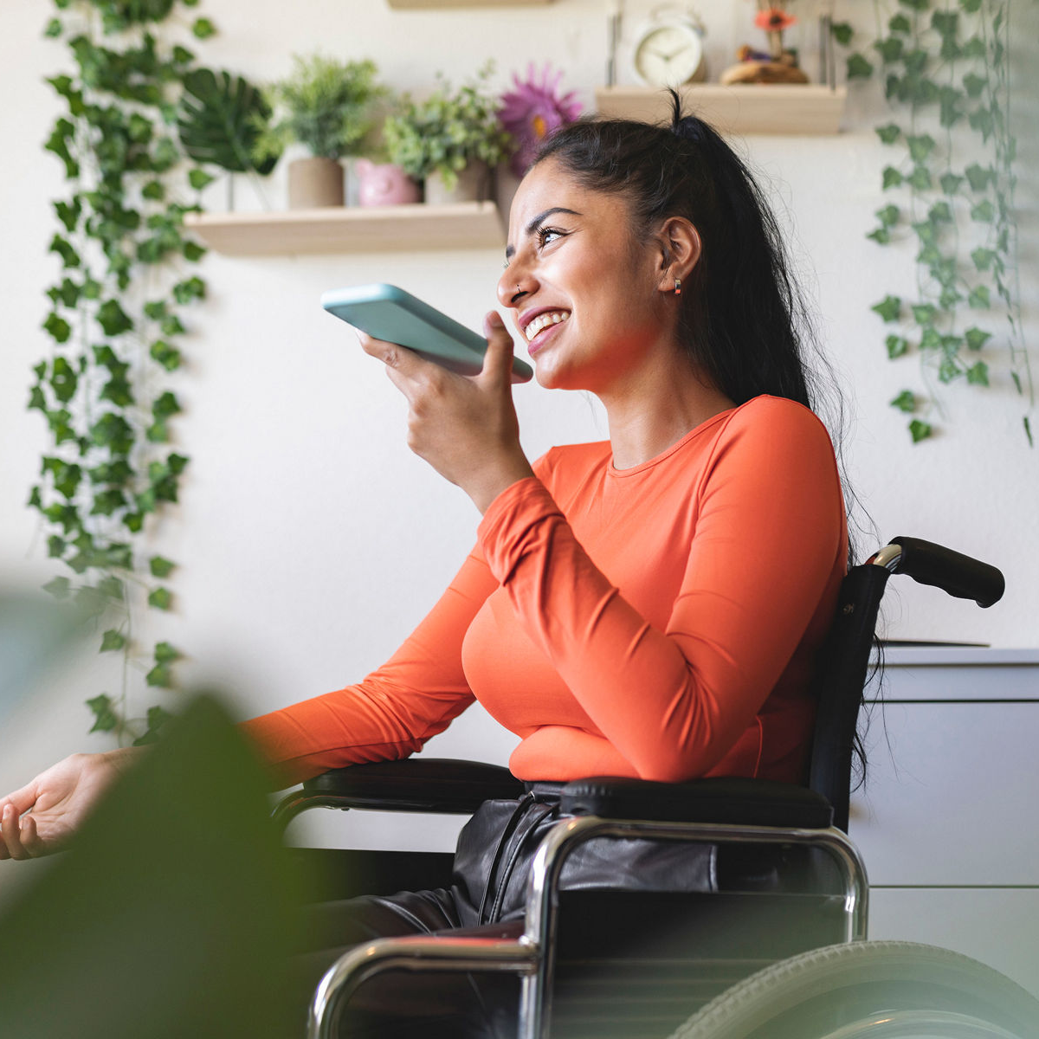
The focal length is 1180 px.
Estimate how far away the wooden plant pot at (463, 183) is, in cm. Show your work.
Opposite edges: (424, 185), (492, 179)
True size: about 13.1 cm
Apparent size = sqrt((492 - 424)^2 + (185 - 179)^2) = 68 px
Depth = focal length * true size / apparent size = 1180 * 13.1 / 68 = 227.3 cm
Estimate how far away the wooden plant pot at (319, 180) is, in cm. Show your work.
Opposite edges: (287, 183), (344, 183)
True size: about 11.1 cm
Apparent size = 344 - 287 = 57 px
Depth = focal length * true size / apparent size = 1180 * 11.1 / 57 = 229.8 cm
